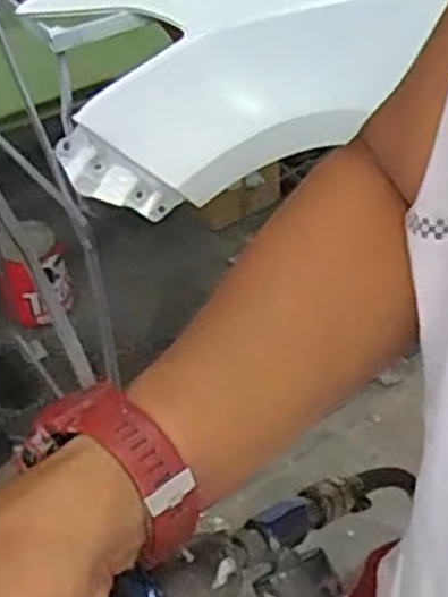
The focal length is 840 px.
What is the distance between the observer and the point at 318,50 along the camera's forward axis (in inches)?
49.22

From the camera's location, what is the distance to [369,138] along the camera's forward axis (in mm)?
411

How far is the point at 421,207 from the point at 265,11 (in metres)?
0.870

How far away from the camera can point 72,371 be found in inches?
79.92

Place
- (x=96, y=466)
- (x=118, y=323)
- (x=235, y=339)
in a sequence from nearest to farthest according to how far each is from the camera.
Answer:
(x=96, y=466) → (x=235, y=339) → (x=118, y=323)

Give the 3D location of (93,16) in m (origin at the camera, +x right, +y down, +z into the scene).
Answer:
(-0.162, -0.353, 1.039)

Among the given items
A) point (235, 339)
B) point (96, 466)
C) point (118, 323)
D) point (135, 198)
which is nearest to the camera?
point (96, 466)

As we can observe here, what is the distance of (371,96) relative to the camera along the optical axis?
52.97 inches

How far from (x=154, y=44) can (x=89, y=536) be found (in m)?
0.915

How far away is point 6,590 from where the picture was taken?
27.1cm

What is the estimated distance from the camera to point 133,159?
44.32 inches

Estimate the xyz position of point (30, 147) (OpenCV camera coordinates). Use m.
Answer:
(-0.494, -0.386, 2.147)

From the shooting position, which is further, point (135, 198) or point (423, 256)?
point (135, 198)

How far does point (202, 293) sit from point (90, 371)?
1.522 feet

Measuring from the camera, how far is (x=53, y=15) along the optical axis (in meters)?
1.018

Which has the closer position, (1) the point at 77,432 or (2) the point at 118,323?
(1) the point at 77,432

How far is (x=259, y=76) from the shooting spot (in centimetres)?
120.7

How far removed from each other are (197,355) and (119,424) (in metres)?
0.045

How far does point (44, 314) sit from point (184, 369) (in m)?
1.716

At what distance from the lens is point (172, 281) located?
2325mm

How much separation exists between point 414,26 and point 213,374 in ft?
3.766

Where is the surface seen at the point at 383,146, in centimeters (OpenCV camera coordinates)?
(7.9, -7.5, 40.5)
